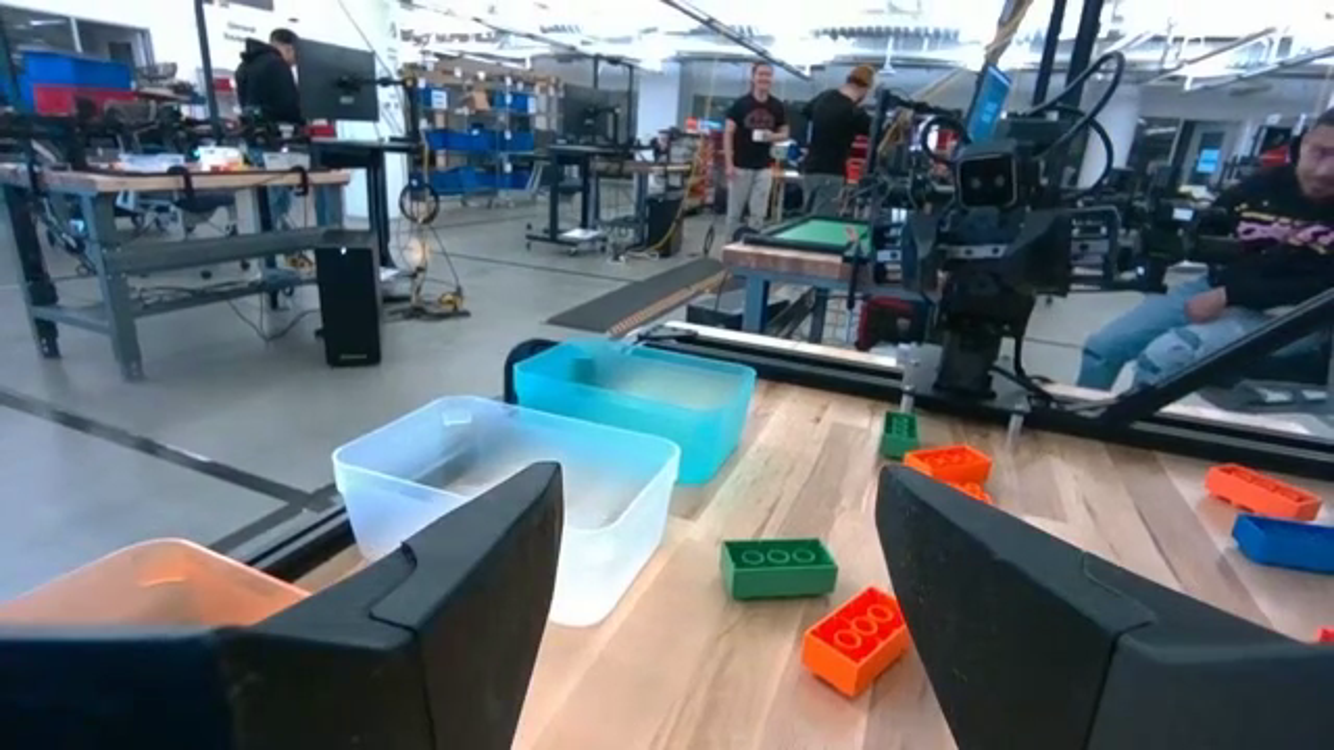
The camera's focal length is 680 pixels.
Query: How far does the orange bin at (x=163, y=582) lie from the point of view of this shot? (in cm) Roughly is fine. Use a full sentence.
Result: From where the picture was taken, the orange bin at (x=163, y=582) is about 31 centimetres away.
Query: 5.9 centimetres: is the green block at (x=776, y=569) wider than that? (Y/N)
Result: N
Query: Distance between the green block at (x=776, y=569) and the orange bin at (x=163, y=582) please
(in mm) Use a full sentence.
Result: As the crow flies, the green block at (x=776, y=569) to the orange bin at (x=163, y=582) is 306 millimetres.
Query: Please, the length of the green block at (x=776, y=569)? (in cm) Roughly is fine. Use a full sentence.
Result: The overall length of the green block at (x=776, y=569) works out to 7 centimetres.
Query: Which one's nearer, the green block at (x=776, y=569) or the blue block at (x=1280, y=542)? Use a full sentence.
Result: Between the green block at (x=776, y=569) and the blue block at (x=1280, y=542), the one closer to the camera is the green block.
